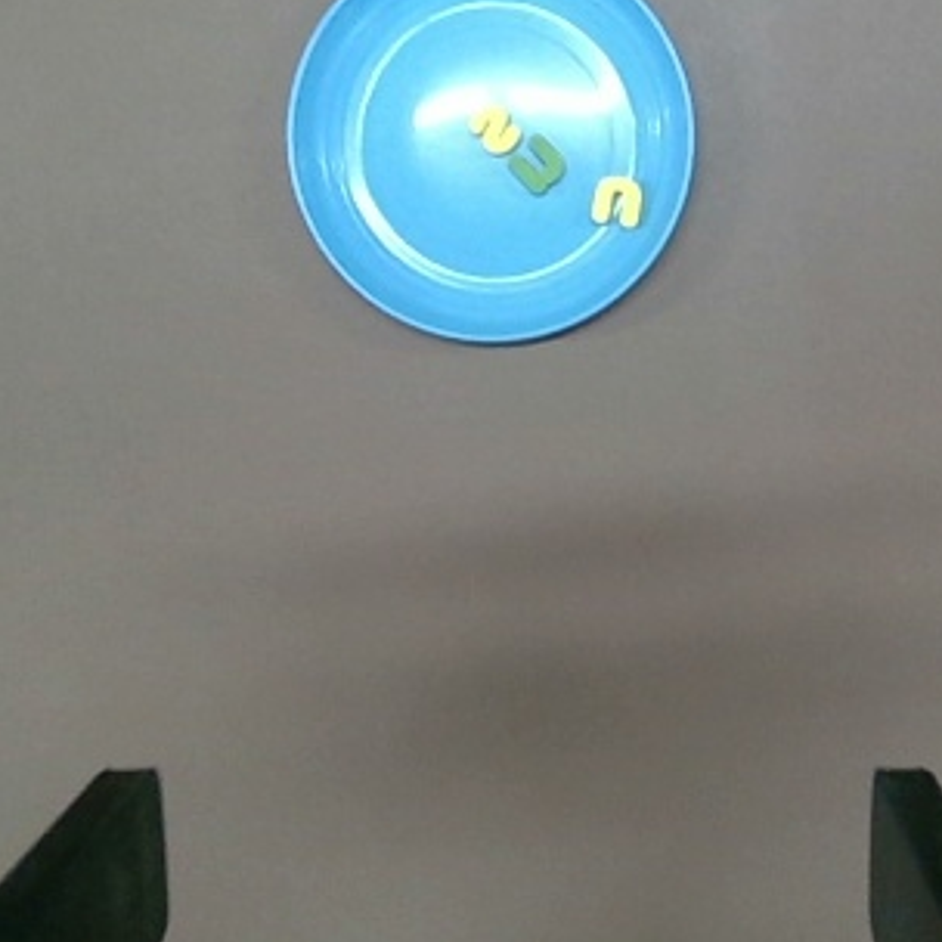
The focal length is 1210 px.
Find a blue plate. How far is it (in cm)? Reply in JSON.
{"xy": [488, 122], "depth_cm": 59.2}
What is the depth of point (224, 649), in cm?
62.8
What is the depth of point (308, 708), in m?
0.63
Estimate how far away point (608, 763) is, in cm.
63.0
